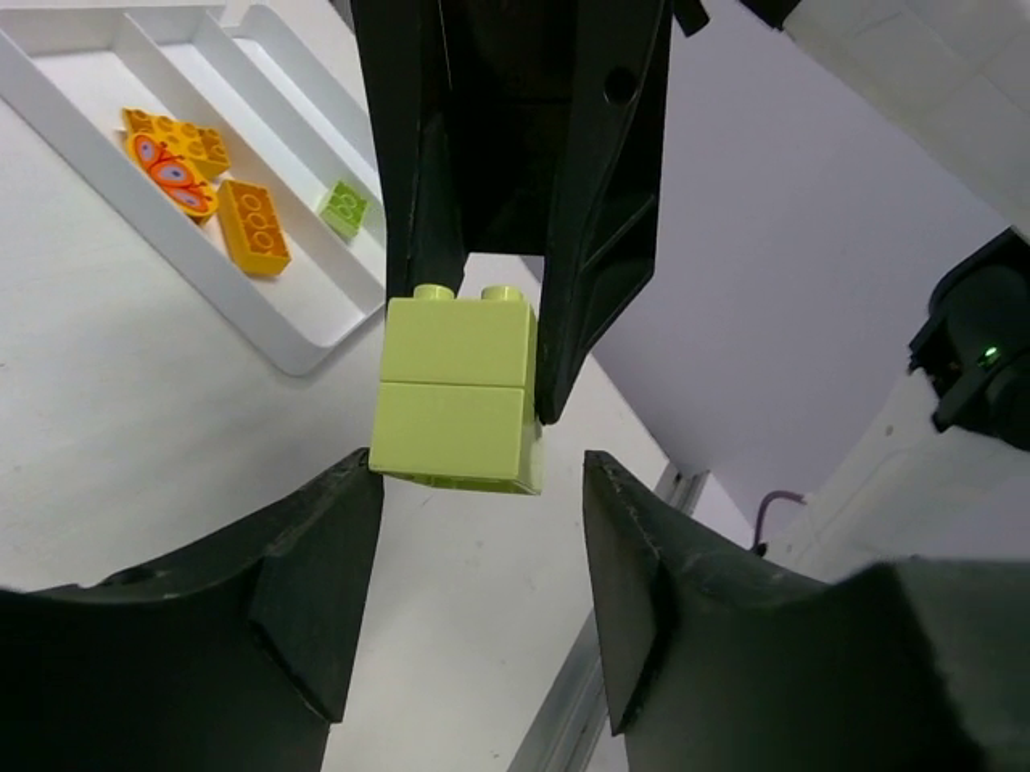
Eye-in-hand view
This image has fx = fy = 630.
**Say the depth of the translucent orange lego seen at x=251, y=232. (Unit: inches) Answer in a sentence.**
Measured from the camera, the translucent orange lego seen at x=251, y=232 is 16.8 inches away.

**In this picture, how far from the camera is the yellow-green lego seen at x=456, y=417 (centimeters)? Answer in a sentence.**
Along the camera's viewing axis, the yellow-green lego seen at x=456, y=417 is 13.1 centimeters out.

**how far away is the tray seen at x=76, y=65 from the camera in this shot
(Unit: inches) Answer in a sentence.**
Along the camera's viewing axis, the tray seen at x=76, y=65 is 16.3 inches out.

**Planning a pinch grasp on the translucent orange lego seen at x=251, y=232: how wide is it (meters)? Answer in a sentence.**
To fit around the translucent orange lego seen at x=251, y=232, the fingers should spread 0.040 meters.

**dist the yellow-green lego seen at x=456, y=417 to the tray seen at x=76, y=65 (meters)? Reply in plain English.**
Straight-line distance, the yellow-green lego seen at x=456, y=417 to the tray seen at x=76, y=65: 0.453 meters.

